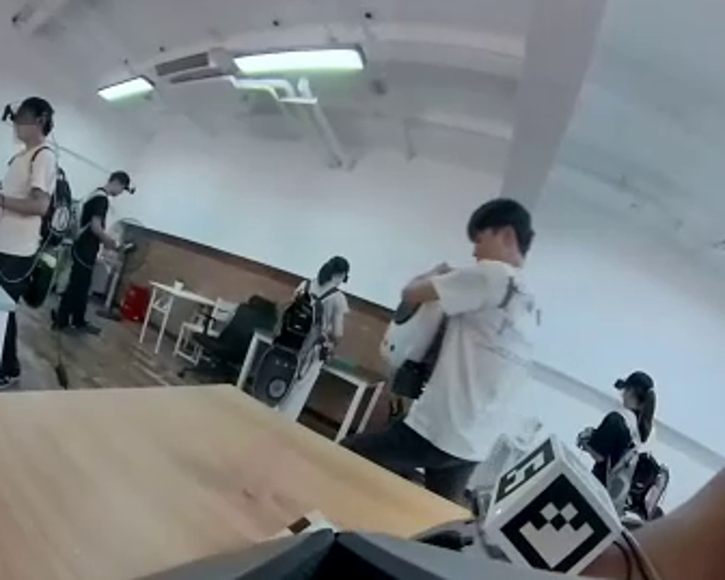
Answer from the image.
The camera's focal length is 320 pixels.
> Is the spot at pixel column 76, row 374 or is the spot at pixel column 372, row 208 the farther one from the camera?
the spot at pixel column 372, row 208
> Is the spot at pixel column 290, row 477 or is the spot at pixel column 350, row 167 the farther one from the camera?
the spot at pixel column 350, row 167
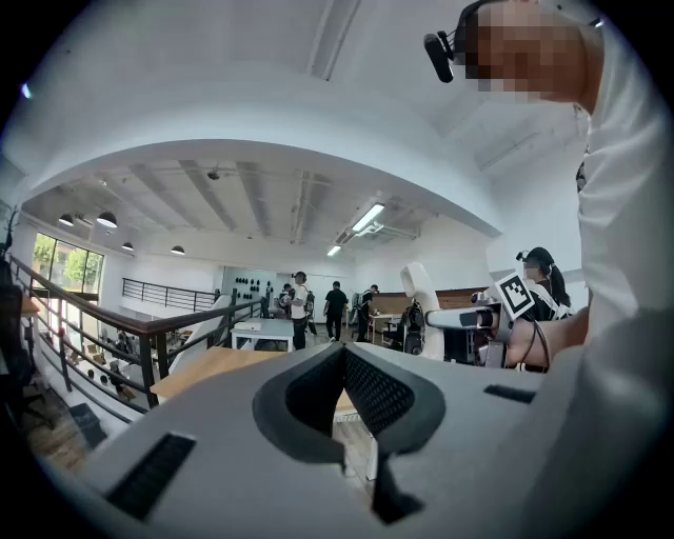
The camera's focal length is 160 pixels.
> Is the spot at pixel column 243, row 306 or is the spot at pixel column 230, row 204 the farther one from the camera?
the spot at pixel column 230, row 204
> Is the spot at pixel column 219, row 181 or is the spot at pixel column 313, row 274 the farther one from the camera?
the spot at pixel column 313, row 274
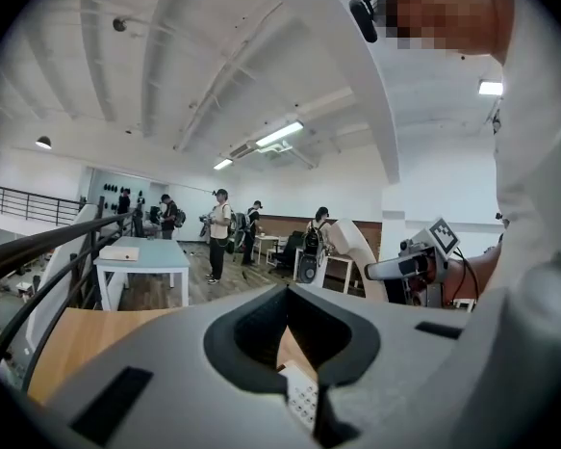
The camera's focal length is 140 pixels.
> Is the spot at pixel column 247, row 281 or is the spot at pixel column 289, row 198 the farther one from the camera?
the spot at pixel column 289, row 198
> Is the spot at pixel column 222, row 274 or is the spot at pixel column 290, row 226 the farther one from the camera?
the spot at pixel column 290, row 226
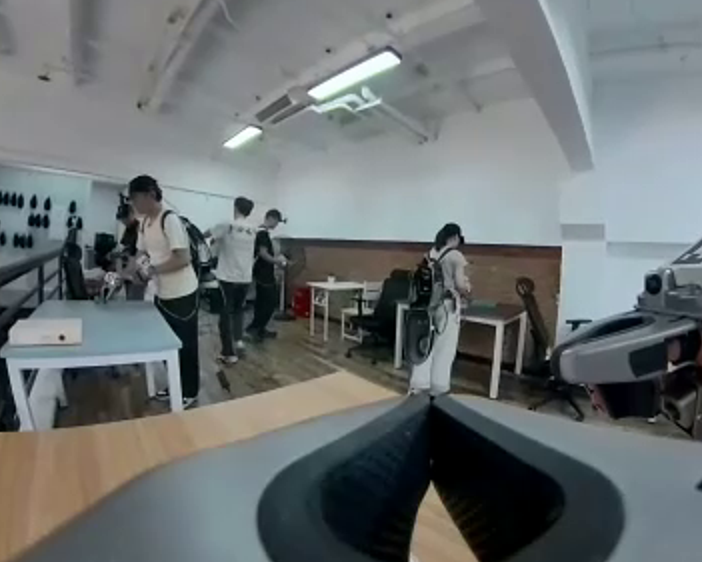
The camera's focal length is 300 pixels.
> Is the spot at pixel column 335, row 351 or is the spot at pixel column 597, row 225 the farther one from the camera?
the spot at pixel column 335, row 351
